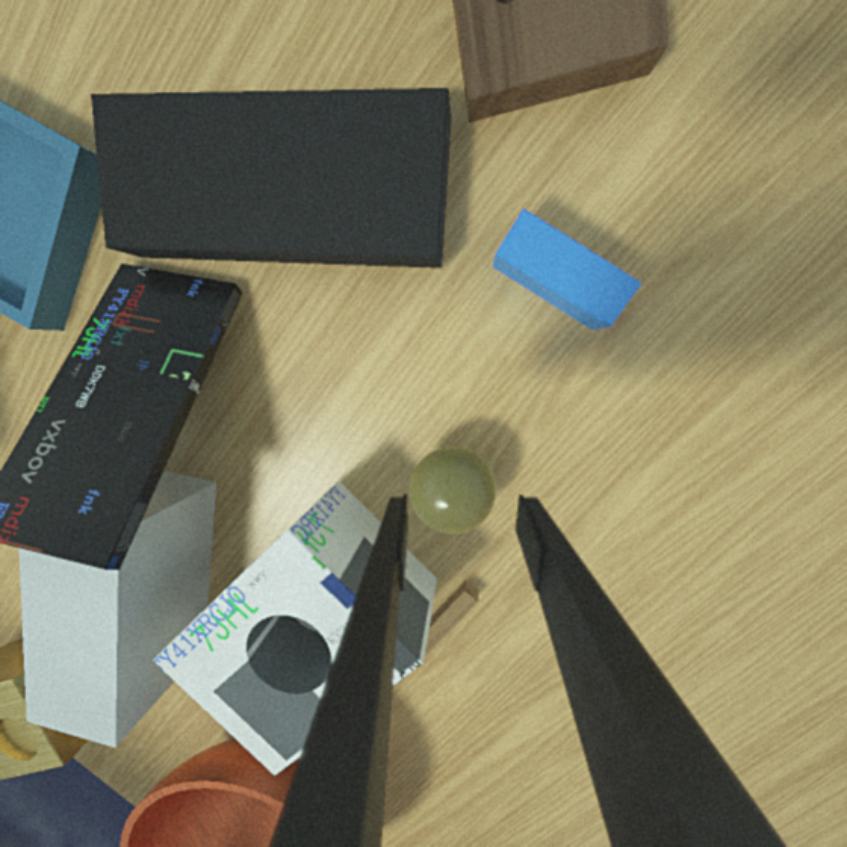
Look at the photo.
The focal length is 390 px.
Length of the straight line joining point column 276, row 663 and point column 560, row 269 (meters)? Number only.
0.208
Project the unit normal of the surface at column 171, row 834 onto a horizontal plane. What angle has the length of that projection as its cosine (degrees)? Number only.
26
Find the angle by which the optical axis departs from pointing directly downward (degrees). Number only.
13
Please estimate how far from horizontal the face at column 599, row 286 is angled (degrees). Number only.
0
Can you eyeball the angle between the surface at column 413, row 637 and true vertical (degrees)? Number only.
0
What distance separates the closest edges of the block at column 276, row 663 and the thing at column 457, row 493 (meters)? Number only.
0.028
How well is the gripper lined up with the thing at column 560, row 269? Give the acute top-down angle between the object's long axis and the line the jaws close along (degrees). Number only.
32
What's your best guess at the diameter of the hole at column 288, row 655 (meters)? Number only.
0.038
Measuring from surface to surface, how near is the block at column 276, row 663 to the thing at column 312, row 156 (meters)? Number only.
0.108
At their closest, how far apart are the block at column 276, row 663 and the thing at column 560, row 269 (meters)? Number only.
0.131
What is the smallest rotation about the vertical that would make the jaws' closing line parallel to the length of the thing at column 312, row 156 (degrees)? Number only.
3
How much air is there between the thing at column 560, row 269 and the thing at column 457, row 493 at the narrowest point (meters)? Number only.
0.074
